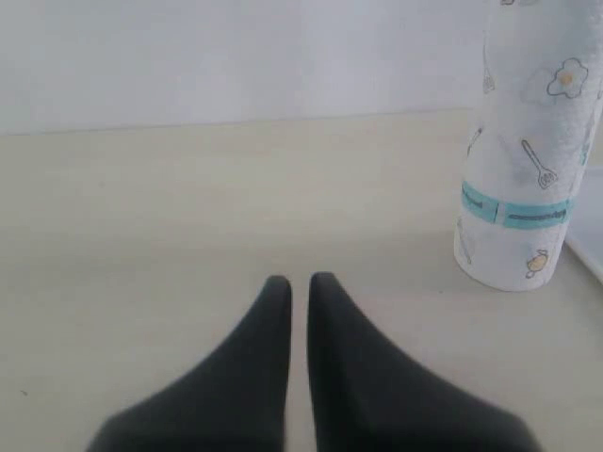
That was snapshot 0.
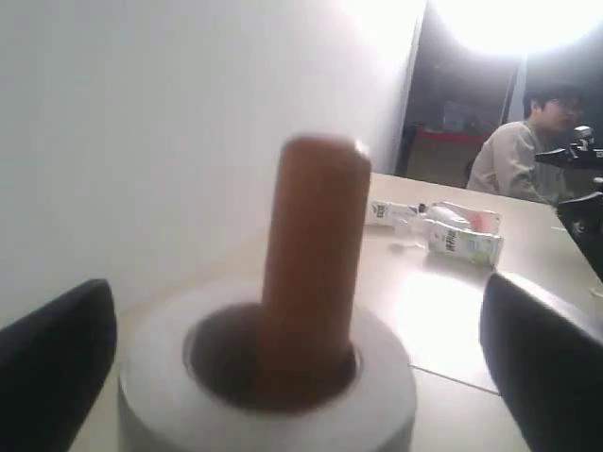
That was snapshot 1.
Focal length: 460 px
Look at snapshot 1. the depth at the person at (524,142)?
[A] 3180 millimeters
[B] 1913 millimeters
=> B
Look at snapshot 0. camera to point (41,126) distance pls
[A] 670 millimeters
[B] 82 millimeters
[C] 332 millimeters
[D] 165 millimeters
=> A
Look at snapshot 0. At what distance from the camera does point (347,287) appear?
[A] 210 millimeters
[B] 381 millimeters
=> B
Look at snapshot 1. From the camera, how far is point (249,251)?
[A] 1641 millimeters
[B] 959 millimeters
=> B
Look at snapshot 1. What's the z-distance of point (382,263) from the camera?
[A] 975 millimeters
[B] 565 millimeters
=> A
